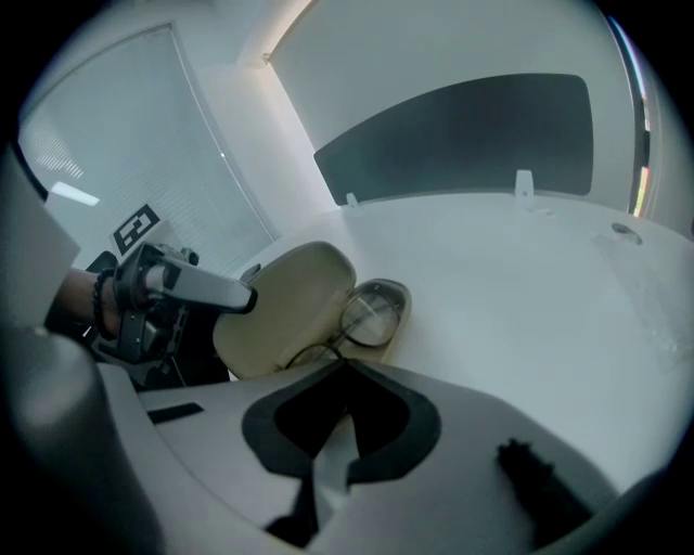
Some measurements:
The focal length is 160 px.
Prompt: How far is the surface at 371,132 from me, looking through this camera? In millimetres, please.
Response: 367 mm

Prompt: Pick the nearer of the surface at 436,302 and the surface at 235,186.
Response: the surface at 436,302

Prompt: Estimate the distance that separates the surface at 399,139 and the surface at 462,257. In millimetres, please.
Response: 361 mm

Prompt: camera to the surface at 496,325 distance pls
In millimetres, please.
Response: 112 mm

Prompt: How far into the scene is the surface at 399,139, counting from the camera? In millimetres, please.
Response: 339 mm

Prompt: what depth is the surface at 359,244 at
In millimetres, please.
Response: 338 mm

Prompt: The surface at 235,186 to the surface at 359,244, how far? In millimetres, please.
Response: 705 mm

Prompt: In this picture, how far from the camera is the surface at 462,257? In millimetres, please.
Response: 191 mm

